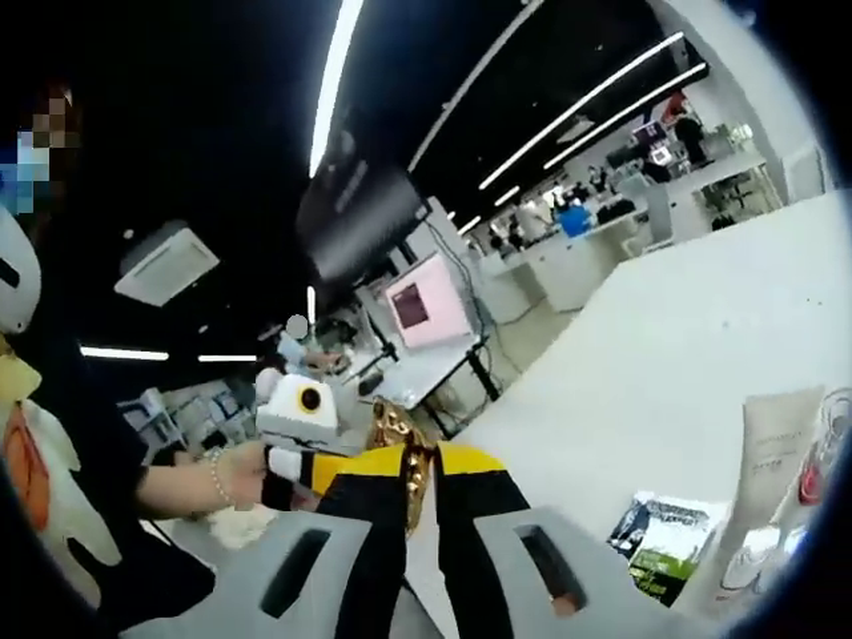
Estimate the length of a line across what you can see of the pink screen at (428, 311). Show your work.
Real size: about 21.1 cm
Edge pixels: (413, 270), (439, 340)
Size in pixels = sqrt((439 - 413)^2 + (340 - 270)^2) = 75 px
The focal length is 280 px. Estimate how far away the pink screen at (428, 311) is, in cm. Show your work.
Depth = focal length * real size / size in pixels = 280 * 21.1 / 75 = 78.8 cm
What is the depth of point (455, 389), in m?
2.06
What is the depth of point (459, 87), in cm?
218.0
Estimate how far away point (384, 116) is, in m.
2.31
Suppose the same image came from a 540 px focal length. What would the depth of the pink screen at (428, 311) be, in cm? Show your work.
Depth = focal length * real size / size in pixels = 540 * 21.1 / 75 = 151.9 cm
